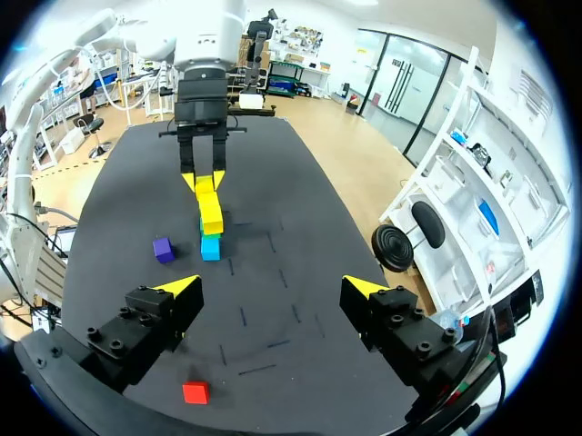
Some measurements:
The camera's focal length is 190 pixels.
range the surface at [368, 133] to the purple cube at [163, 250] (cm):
363
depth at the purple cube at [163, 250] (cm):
27
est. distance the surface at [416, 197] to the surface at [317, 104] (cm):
311
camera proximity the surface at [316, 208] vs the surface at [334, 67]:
surface at [316, 208]
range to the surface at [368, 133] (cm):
303
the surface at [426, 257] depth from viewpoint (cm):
115
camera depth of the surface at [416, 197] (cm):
123
